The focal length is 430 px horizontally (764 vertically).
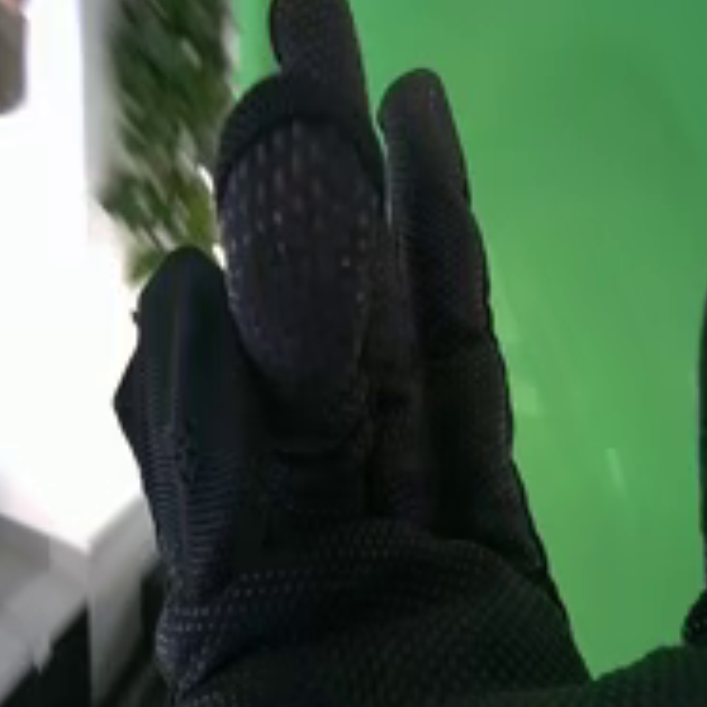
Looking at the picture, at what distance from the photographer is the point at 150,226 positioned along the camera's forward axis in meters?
2.65

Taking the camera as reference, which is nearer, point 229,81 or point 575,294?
point 575,294

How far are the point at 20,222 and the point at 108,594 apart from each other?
54.56 inches

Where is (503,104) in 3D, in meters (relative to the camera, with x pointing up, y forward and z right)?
(0.358, 1.075, 0.383)

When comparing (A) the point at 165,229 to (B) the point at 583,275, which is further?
(A) the point at 165,229

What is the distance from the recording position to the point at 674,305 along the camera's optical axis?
1045 mm

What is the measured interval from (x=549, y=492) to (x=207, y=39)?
2317 millimetres

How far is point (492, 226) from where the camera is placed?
3.673 ft

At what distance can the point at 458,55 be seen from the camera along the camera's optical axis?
1092 millimetres

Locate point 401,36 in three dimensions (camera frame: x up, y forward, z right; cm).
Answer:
(47.8, 112.7, 12.7)

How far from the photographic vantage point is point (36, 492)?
267.2cm

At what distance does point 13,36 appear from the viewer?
1.73 m

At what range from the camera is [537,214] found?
42.80 inches

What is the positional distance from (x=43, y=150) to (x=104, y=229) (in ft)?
1.24

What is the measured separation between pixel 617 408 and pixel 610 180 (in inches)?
13.06

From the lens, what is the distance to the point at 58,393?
257.0 centimetres

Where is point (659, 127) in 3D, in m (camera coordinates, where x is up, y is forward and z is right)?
(0.304, 0.996, 0.730)

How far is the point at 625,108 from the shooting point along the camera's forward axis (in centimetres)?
100.7

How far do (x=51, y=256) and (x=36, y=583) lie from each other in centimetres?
113.6

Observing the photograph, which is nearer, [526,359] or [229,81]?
[526,359]

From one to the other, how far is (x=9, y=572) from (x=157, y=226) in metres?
1.50
